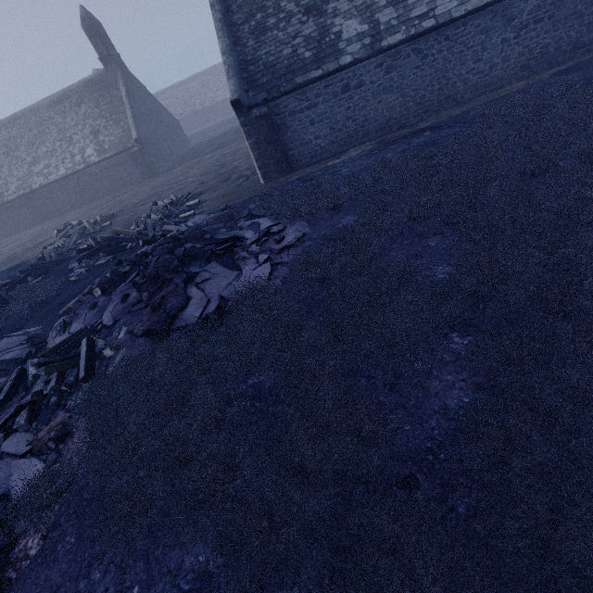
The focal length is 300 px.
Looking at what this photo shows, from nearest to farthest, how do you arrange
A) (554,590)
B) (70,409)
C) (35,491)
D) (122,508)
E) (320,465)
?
1. (554,590)
2. (320,465)
3. (122,508)
4. (35,491)
5. (70,409)

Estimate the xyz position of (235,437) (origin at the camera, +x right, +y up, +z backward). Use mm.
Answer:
(-738, -1718, -3605)

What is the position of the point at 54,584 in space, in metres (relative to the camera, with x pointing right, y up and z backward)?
(-2.78, -3.30, -3.40)

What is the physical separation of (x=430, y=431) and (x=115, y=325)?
7.27 meters

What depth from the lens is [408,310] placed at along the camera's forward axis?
422 centimetres

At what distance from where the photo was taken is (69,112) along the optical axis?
28.1m

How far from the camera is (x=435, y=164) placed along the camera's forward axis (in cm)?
767

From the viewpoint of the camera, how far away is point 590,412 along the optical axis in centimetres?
268

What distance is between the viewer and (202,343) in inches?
215

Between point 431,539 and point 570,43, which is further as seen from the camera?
point 570,43

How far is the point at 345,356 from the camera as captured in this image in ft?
14.0

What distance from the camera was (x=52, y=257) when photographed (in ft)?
49.5

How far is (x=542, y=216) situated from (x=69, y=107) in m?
38.5

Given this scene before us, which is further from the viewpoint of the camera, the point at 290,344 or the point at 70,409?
the point at 70,409

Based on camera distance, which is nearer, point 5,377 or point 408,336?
point 408,336

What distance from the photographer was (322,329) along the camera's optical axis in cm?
458

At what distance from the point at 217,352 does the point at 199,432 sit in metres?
1.36

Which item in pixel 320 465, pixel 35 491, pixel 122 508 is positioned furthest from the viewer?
pixel 35 491

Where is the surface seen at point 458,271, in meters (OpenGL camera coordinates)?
(2.56, 0.39, -4.69)

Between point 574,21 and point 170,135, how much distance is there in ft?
113

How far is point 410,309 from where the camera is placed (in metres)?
4.29

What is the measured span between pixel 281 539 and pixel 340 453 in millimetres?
939

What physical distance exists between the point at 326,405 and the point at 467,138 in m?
8.73
